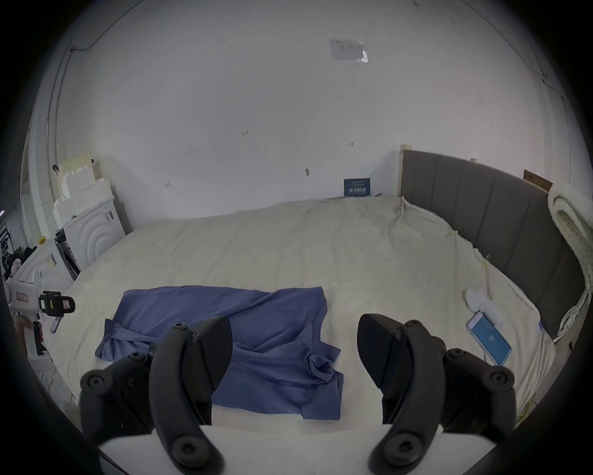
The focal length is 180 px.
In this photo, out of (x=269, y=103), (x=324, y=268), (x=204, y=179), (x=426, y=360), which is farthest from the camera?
(x=204, y=179)

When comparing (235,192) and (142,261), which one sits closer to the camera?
(142,261)

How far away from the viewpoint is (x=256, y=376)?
0.791 feet

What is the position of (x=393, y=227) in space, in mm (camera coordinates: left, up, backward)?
(-379, 40, -626)

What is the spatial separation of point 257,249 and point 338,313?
366 millimetres

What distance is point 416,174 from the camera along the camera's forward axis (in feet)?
2.47

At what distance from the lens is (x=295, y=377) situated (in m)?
0.23

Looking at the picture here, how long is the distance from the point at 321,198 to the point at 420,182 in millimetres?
598

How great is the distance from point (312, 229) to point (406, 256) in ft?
1.21

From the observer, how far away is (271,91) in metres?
0.77

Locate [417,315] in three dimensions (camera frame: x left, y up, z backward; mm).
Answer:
(-264, -170, -302)

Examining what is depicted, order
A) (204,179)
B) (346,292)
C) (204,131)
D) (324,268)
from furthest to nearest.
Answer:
1. (204,179)
2. (204,131)
3. (324,268)
4. (346,292)

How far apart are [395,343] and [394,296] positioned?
359 millimetres

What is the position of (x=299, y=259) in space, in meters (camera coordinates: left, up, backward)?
(-0.009, -0.067, -0.534)

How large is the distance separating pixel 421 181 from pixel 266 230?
80.3cm

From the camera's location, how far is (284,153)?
95.7 centimetres

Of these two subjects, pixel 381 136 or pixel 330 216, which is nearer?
pixel 330 216

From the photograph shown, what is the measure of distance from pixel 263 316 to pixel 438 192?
82.8 centimetres

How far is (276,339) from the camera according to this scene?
0.30 m

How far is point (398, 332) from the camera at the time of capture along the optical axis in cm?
7.2

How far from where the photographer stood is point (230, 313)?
0.35 m

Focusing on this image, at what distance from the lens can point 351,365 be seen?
24.9cm

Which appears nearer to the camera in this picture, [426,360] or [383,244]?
[426,360]
